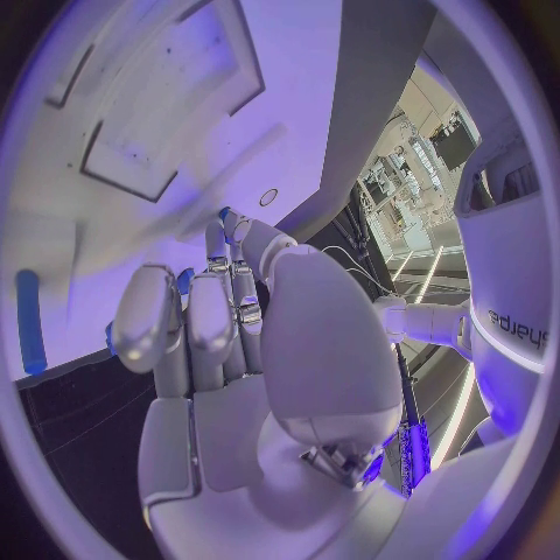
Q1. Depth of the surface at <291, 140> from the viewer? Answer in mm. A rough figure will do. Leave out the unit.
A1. 111

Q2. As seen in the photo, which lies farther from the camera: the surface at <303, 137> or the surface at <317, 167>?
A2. surface at <317, 167>

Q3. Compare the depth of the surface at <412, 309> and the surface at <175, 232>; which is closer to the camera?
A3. surface at <175, 232>

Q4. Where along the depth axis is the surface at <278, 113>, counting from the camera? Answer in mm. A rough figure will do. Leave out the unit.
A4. 82

